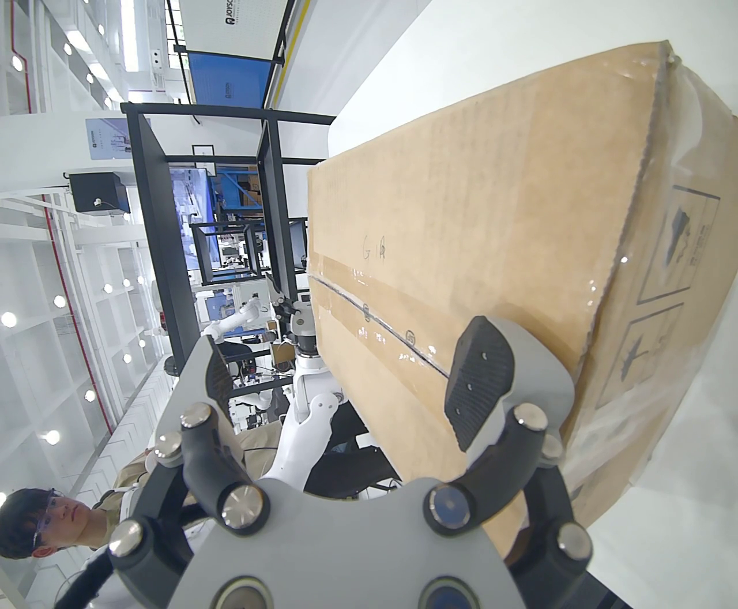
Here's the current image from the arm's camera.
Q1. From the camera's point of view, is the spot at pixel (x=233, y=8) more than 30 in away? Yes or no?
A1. yes

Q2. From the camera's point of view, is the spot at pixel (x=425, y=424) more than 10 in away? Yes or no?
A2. no

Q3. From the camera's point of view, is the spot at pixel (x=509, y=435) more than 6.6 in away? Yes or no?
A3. no

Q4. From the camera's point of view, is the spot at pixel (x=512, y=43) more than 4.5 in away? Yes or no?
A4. yes

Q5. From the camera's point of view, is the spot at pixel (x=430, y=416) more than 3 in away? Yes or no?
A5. yes

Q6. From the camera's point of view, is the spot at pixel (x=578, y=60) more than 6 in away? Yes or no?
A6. no

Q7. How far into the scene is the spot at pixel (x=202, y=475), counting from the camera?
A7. 2.5 in

